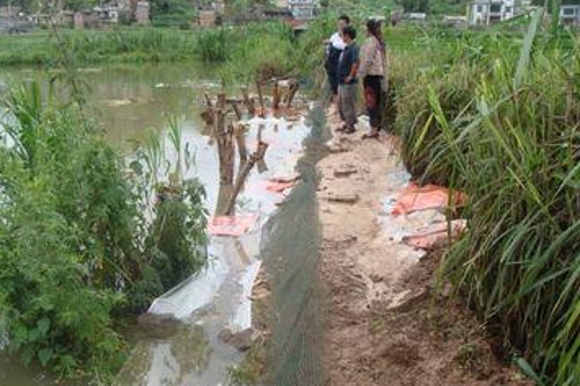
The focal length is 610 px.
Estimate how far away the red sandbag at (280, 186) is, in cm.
630.9
